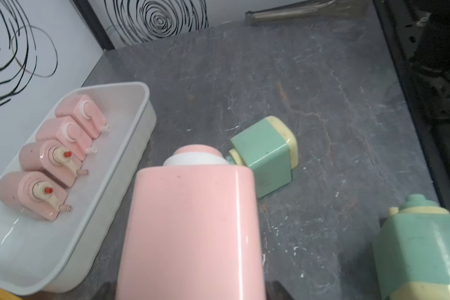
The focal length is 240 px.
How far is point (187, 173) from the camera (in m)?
0.099
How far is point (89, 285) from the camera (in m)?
0.336
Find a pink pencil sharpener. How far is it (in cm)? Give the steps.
Pixel: (190, 254)
Edges: (121, 256), (262, 256)
Apparent span = 262 - 121 = 141 px
Actual span ≈ 5.1 cm
Depth = focal length × actual span / apparent span = 240 × 5.1 / 141 = 8.7 cm
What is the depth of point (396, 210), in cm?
24.5
